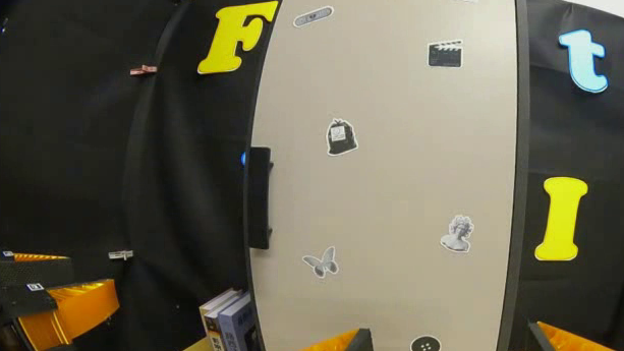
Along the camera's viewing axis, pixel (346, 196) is 392 millimeters out.
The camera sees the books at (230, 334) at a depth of 568 millimeters.
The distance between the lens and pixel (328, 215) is 400 millimeters.
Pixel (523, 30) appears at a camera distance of 307 millimeters.
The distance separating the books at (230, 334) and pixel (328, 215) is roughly 391 millimeters.
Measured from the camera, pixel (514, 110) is 312 millimeters away.
